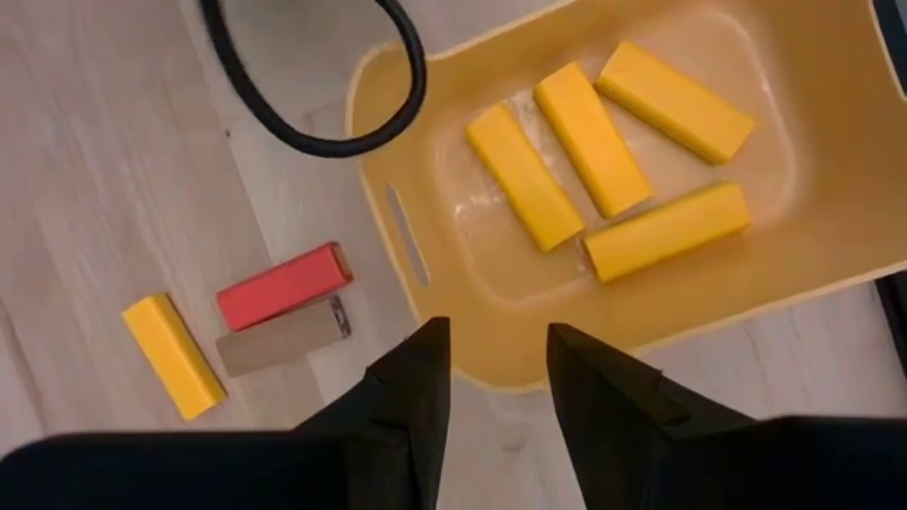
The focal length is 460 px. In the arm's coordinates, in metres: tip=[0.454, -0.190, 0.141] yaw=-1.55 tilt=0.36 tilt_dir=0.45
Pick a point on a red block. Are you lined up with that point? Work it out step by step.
Red block: pixel (309, 275)
Where the gripper would land: (516, 285)
Gap right in the picture: about -0.112 m
Gap up in the picture: about 0.004 m
Picture right, in the arm's axes = (cos(yaw), sin(yaw)) = (cos(-1.55), sin(-1.55)) = (0.021, -1.000)
Picture up, in the arm's axes = (-sin(yaw), cos(yaw)) = (1.000, 0.021)
Move = gap right * picture right + gap up * picture up = -0.112 * (0.021, -1.000) + 0.004 * (1.000, 0.021) = (0.002, 0.112) m
New position = tip + move = (0.454, -0.190) + (0.002, 0.112) = (0.456, -0.078) m
Length of the move = sqrt(0.002^2 + 0.112^2) = 0.112 m
Lined up (within 0.02 m)? 0.112 >= 0.02, so no
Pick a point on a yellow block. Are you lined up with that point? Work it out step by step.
Yellow block: pixel (152, 319)
Where the gripper would land: (516, 285)
Gap right in the picture: about -0.210 m
Gap up in the picture: about -0.022 m
Picture right, in the arm's axes = (cos(yaw), sin(yaw)) = (cos(-1.55), sin(-1.55)) = (0.021, -1.000)
Picture up, in the arm's axes = (-sin(yaw), cos(yaw)) = (1.000, 0.021)
Move = gap right * picture right + gap up * picture up = -0.210 * (0.021, -1.000) + (-0.022) * (1.000, 0.021) = (-0.026, 0.210) m
New position = tip + move = (0.454, -0.190) + (-0.026, 0.210) = (0.428, 0.020) m
Length of the move = sqrt((-0.026)^2 + 0.210^2) = 0.212 m
Lined up (within 0.02 m)? 0.212 >= 0.02, so no
